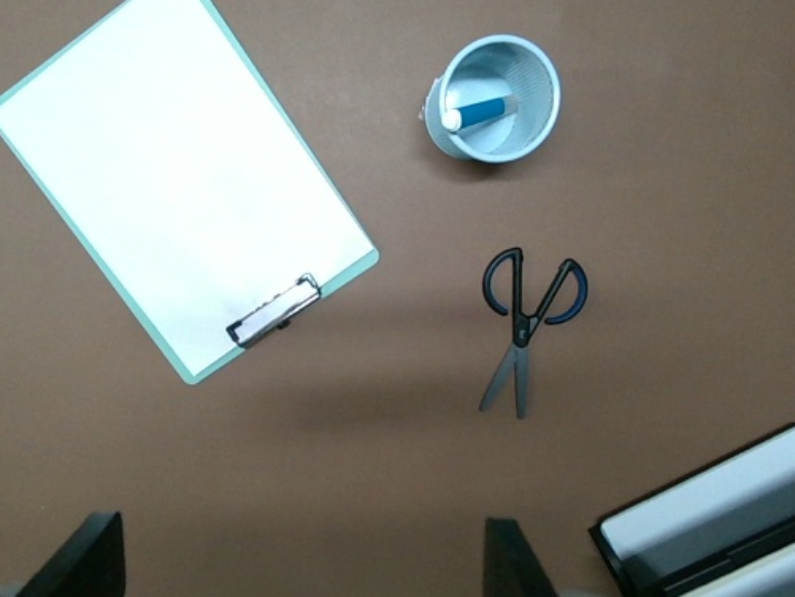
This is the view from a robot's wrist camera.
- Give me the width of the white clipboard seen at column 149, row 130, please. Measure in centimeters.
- Around 22.0 centimeters.
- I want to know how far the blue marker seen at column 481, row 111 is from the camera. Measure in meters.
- Around 0.497 meters.
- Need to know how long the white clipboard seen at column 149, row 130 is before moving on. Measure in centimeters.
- Around 30.8 centimeters.
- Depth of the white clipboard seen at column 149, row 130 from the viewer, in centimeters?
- Around 54.6 centimeters.
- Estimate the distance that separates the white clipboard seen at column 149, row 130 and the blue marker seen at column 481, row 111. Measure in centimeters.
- Around 28.9 centimeters.
